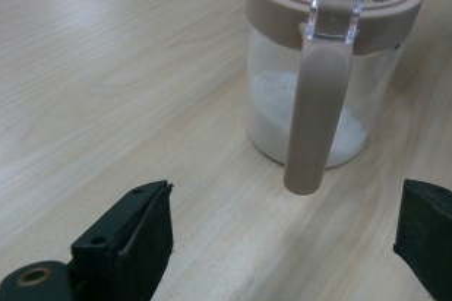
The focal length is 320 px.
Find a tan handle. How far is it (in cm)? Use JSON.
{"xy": [325, 54], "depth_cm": 11.0}
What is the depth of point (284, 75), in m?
0.15
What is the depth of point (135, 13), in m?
0.31
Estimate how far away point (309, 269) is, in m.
0.15
